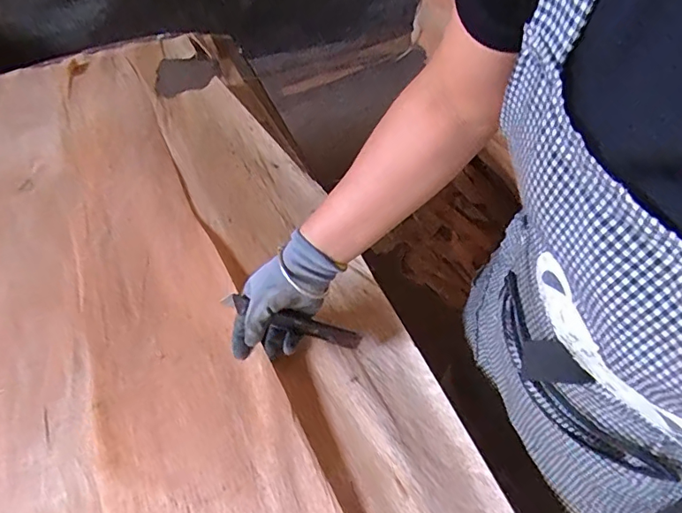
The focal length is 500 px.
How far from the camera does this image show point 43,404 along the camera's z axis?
550mm

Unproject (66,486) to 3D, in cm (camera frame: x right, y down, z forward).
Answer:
(-26.5, 22.2, 48.7)

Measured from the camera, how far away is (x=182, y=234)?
70.8cm

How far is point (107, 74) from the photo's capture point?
1023 mm

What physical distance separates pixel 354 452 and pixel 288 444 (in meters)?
0.067

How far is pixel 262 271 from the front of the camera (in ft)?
1.732

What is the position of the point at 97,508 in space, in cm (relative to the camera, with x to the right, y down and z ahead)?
(-22.8, 23.5, 47.2)

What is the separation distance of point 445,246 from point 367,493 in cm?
125.7

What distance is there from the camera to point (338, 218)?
0.481m

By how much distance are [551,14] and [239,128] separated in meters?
0.732

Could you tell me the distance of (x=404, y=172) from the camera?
45.5 cm

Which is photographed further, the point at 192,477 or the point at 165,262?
the point at 165,262

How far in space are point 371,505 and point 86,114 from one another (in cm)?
84.3

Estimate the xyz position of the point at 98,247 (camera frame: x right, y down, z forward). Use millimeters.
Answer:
(-329, -13, 684)

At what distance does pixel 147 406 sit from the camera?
0.542 meters

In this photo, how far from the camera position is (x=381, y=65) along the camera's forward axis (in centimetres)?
237.8

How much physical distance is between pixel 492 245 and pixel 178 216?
118.0 cm

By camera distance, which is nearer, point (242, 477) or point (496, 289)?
point (242, 477)

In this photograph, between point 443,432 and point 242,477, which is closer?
point 242,477

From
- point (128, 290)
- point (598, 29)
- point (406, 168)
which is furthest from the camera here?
point (128, 290)

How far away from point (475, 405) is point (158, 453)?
462mm

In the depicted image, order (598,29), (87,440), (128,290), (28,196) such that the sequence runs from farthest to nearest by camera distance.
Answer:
(28,196), (128,290), (87,440), (598,29)

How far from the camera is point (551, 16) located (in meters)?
0.225
